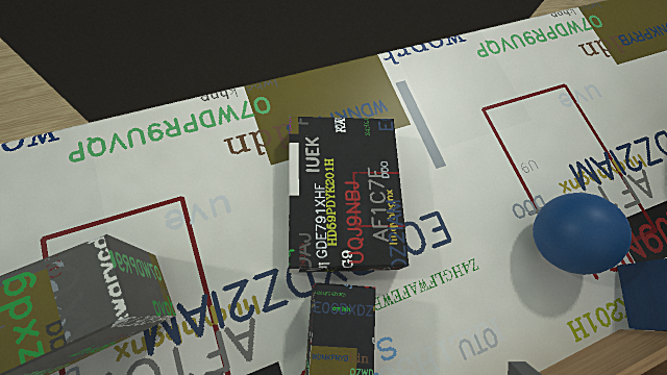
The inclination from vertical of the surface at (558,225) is 26°.
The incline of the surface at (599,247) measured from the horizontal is 36°.
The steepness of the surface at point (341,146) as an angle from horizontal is 0°.
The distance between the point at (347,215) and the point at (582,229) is 11.2 cm.
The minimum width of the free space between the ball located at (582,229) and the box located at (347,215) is 7.2 cm.
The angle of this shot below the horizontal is 70°.
